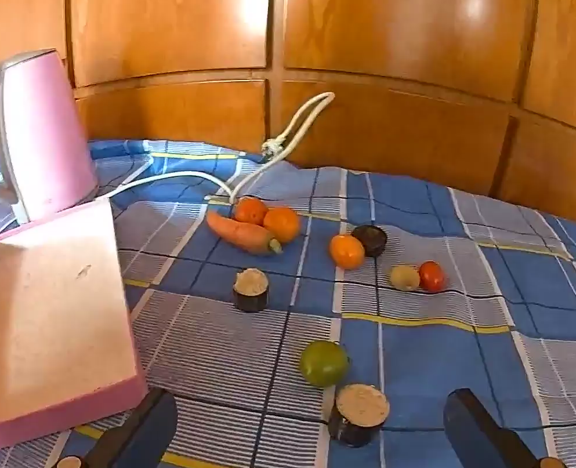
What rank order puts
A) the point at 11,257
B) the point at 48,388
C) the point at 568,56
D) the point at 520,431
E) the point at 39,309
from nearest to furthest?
the point at 520,431 < the point at 48,388 < the point at 39,309 < the point at 11,257 < the point at 568,56

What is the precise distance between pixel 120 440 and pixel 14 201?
46.2 centimetres

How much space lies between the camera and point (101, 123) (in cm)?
57.3

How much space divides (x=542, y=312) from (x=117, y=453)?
386 millimetres

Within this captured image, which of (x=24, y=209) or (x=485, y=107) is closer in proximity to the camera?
(x=24, y=209)

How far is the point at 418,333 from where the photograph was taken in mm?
279

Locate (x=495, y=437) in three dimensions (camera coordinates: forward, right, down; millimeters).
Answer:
(67, 52, 49)

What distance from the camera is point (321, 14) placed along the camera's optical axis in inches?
17.60

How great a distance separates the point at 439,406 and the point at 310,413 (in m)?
0.094

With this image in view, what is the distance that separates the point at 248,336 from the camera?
0.894 ft

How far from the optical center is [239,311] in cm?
29.8

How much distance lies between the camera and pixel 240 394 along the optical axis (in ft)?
0.728

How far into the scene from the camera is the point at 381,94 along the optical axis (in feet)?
1.635

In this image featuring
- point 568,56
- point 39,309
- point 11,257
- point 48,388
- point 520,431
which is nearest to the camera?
point 520,431

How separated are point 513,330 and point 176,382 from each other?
0.972ft

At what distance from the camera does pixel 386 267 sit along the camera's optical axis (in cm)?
35.8

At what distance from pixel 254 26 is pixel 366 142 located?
0.251m

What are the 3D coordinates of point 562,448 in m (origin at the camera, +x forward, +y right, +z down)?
(0.165, 0.200, 0.147)

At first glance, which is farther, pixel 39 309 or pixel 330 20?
pixel 330 20

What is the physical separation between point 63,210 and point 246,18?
0.375m

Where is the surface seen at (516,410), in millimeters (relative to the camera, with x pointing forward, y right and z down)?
(201, 171, 126)

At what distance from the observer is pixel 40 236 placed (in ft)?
1.240

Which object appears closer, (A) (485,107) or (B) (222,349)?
(B) (222,349)
